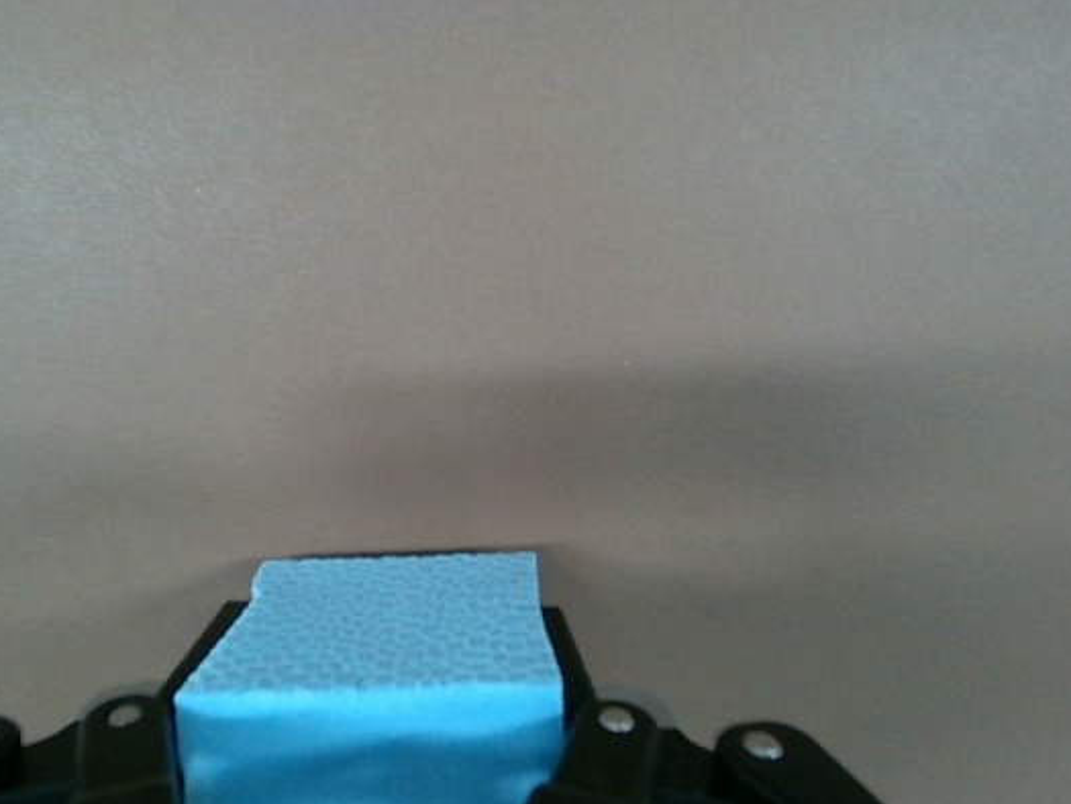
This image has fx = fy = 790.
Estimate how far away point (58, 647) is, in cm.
17.9
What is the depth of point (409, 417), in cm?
17.7
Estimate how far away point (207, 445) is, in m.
0.18
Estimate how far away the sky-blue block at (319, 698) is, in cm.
12.1
